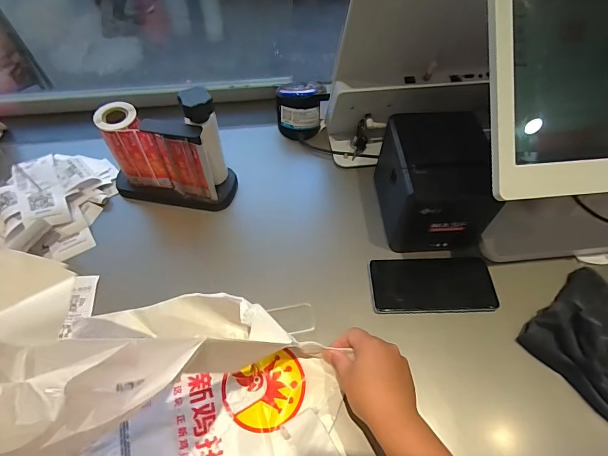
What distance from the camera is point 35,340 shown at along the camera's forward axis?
202mm

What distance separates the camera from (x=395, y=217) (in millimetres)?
502

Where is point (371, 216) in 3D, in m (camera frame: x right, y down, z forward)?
(0.102, -0.018, 0.574)

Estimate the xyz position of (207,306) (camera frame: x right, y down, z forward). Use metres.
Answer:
(-0.117, 0.096, 0.458)

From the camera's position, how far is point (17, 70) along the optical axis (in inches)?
82.73

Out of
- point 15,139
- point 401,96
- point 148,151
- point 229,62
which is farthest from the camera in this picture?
point 229,62

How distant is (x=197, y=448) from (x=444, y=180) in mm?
418

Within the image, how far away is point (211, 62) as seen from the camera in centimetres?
246.5

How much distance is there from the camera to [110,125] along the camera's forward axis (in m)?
0.484

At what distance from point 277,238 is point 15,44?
6.982ft

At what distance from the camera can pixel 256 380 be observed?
0.436 m

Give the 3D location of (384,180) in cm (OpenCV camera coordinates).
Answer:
(11.7, -6.9, 54.9)

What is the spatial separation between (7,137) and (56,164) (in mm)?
157

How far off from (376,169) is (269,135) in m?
0.223

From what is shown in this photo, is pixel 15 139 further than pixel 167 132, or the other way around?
pixel 15 139

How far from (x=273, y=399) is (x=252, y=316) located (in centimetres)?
10.7

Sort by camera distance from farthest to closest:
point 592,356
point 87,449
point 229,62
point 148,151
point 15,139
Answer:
point 229,62, point 15,139, point 148,151, point 592,356, point 87,449

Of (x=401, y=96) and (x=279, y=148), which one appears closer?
(x=401, y=96)

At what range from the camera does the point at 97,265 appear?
547 mm

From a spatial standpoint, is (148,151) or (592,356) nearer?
(592,356)

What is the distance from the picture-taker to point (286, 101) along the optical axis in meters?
0.625

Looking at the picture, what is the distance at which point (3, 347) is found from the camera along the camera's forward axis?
0.188 meters
